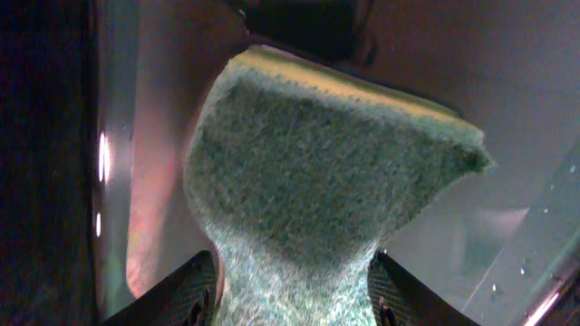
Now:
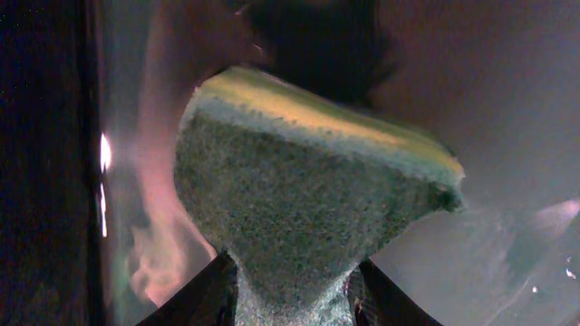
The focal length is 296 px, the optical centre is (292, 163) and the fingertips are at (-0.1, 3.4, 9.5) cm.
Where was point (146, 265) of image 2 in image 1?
[138, 267]
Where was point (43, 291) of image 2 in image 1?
[44, 291]
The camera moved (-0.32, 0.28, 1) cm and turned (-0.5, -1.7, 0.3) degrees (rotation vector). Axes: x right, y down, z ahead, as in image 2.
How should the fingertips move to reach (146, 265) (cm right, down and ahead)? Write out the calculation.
In image 1: (138, 267)
Lens distortion: small
Without the rotation = (138, 267) rotated by (0.5, 1.7, -0.3) degrees = (150, 263)
Parallax in x = 150 − 146 = 4 px, too small to triangulate
Depth by eye ≈ 10.8 cm
Right of the camera = (x − centre x) × depth / focal length = (146 − 292) × 10.8 / 296 = -5.3 cm
Down from the camera = (y − centre y) × depth / focal length = (265 − 163) × 10.8 / 296 = 3.7 cm
From the fingertips = (right, down, depth) − fingertips = (-5.3, 3.7, 10.8) − (-0.1, 3.4, 9.5) = (-5.2, 0.3, 1.3) cm
Between the fingers? no
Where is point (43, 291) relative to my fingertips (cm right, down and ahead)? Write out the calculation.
In image 1: (44, 291)
Lens distortion: small
Without the rotation = (44, 291) rotated by (0.5, 1.7, -0.3) degrees = (60, 286)
Parallax in x = 60 − 43 = 17 px
Pixels from centre = 60 − 292 = -232 px
Depth = (focal length × move right − pixels from centre × move ahead) / parallax = (296 × (-0.32) − (-232) × 1) / 17 = (-94.72 − (-232)) / 17 = 137.28 / 17 = 8.1 cm
Right of the camera = (x − centre x) × depth / focal length = (43 − 292) × 8.1 / 296 = -6.8 cm
Down from the camera = (y − centre y) × depth / focal length = (291 − 163) × 8.1 / 296 = 3.5 cm
From the fingertips = (right, down, depth) − fingertips = (-6.8, 3.5, 8.1) − (-0.1, 3.4, 9.5) = (-6.7, 0.1, -1.4) cm
Between the fingers? no
